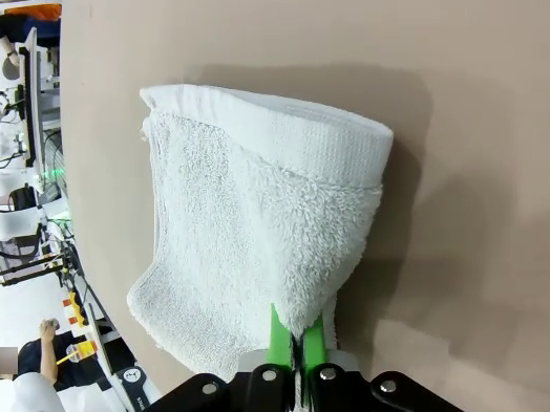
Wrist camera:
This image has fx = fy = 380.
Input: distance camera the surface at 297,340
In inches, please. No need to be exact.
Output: 5in.
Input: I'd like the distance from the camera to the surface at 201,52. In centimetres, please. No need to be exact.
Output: 22cm.
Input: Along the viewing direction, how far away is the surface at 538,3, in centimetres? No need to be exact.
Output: 8cm.
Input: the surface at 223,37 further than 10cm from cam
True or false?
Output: True.
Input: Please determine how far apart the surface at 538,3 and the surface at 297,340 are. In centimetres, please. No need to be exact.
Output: 14cm.
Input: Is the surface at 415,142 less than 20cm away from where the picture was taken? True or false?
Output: True.
